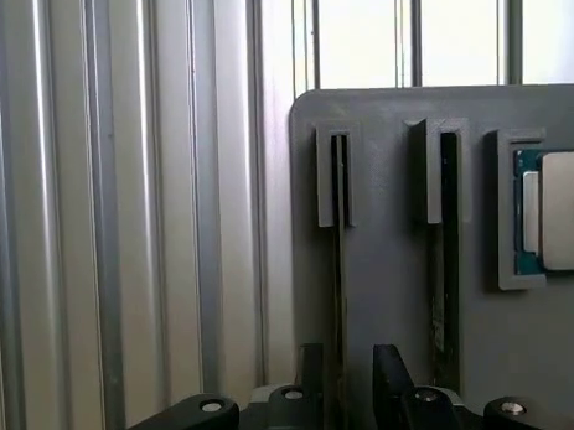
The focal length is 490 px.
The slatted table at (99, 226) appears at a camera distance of 0.198 m.
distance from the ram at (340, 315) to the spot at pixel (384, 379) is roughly 0.060 m
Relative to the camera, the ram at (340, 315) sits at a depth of 0.181 m.
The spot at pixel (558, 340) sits 0.182 m from the camera.
